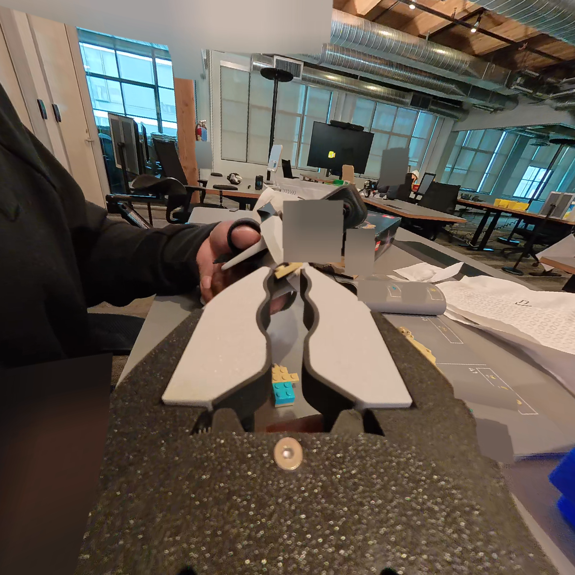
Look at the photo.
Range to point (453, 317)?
0.36 m
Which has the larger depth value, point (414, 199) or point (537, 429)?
Point (414, 199)
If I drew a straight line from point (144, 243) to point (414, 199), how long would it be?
4.66 m
